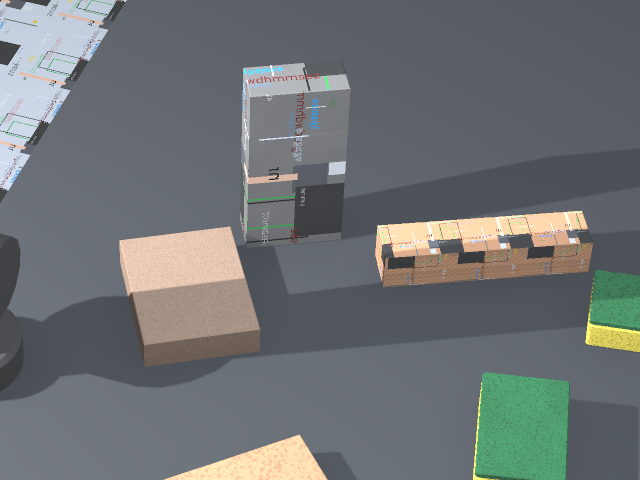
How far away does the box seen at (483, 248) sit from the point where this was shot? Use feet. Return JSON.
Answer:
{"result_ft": 6.4}
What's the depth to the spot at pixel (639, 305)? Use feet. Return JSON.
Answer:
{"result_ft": 6.3}
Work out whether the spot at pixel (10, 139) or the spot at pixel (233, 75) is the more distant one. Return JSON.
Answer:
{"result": "spot at pixel (10, 139)"}
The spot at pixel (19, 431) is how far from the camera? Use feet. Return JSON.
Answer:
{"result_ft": 6.0}
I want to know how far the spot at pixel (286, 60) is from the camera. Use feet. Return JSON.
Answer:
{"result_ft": 7.2}
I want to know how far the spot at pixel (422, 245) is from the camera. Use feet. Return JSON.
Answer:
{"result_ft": 6.4}
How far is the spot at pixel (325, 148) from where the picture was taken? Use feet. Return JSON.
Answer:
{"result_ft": 6.3}
